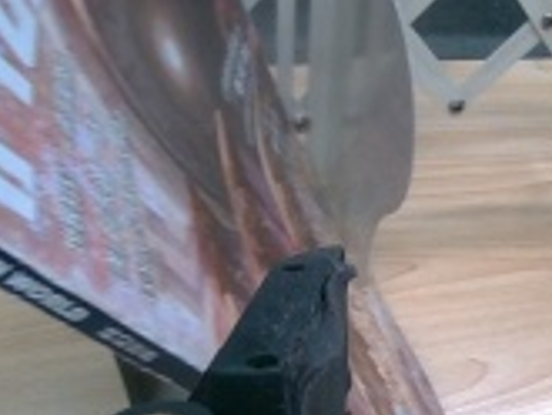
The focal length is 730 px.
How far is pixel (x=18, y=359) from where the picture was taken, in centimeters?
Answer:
32.3 cm
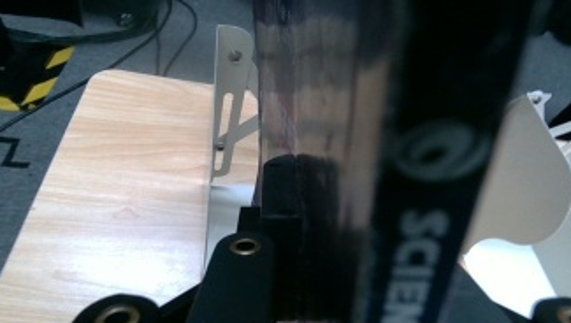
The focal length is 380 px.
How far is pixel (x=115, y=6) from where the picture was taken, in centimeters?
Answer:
137.8 cm
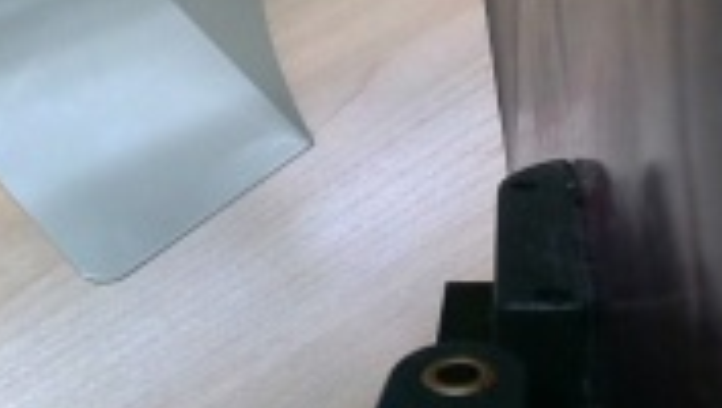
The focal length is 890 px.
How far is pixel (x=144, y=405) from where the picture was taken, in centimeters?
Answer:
27.3 cm
